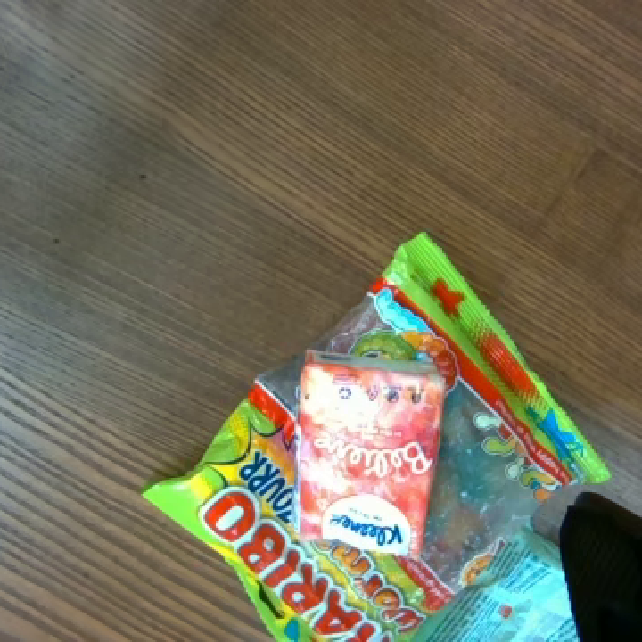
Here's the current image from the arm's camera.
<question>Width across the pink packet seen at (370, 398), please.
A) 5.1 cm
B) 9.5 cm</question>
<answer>A</answer>
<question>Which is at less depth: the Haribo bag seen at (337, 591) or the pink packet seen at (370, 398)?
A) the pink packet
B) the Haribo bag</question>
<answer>A</answer>
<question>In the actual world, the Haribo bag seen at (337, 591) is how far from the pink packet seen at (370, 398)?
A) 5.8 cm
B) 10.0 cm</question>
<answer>B</answer>
